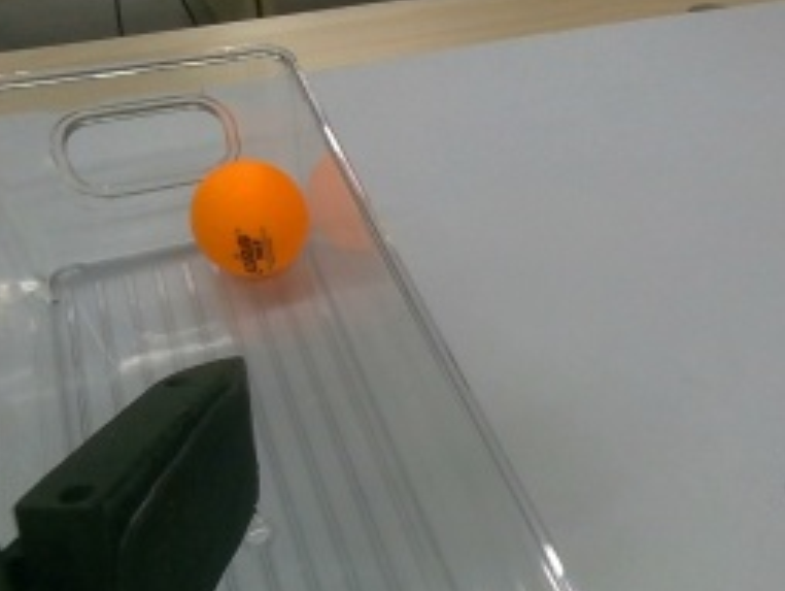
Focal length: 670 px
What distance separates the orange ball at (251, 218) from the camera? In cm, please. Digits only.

22.2

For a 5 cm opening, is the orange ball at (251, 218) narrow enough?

yes

